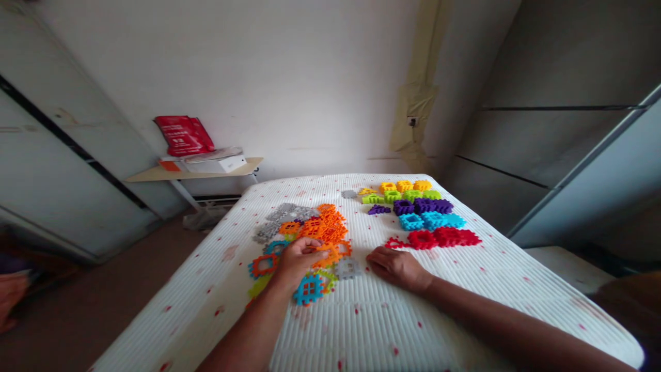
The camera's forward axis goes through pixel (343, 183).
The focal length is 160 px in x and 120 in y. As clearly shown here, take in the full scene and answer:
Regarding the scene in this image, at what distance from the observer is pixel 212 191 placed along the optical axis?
5.355ft

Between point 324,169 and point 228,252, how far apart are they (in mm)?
1193

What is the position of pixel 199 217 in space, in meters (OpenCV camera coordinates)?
(-1.121, 0.352, 1.267)

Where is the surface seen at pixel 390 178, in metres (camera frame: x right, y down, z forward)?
(0.221, -0.033, 0.753)

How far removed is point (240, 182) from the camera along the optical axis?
158.2cm

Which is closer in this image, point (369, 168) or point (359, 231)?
point (359, 231)

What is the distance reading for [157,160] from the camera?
120.3cm

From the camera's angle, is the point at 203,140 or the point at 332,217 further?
the point at 203,140

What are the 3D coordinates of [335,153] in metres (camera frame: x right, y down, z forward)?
(-0.067, -0.359, 1.450)

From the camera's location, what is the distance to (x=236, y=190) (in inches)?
66.20

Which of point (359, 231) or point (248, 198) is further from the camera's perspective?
point (248, 198)

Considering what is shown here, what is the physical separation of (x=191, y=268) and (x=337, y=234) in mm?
350

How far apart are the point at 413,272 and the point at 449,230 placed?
0.570 ft

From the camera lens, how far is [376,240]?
1.407 ft

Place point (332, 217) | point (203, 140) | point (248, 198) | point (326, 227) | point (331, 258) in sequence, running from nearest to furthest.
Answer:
point (331, 258), point (326, 227), point (332, 217), point (248, 198), point (203, 140)

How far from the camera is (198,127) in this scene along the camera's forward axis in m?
1.15

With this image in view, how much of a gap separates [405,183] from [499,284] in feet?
1.37

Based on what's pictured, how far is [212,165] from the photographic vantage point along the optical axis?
3.441 feet

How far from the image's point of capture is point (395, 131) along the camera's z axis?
1.28m

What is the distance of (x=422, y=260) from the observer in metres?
0.37

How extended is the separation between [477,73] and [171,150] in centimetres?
197.8

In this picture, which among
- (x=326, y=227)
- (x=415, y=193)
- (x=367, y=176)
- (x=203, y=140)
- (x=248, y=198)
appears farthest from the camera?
(x=203, y=140)

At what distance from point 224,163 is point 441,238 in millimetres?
1265
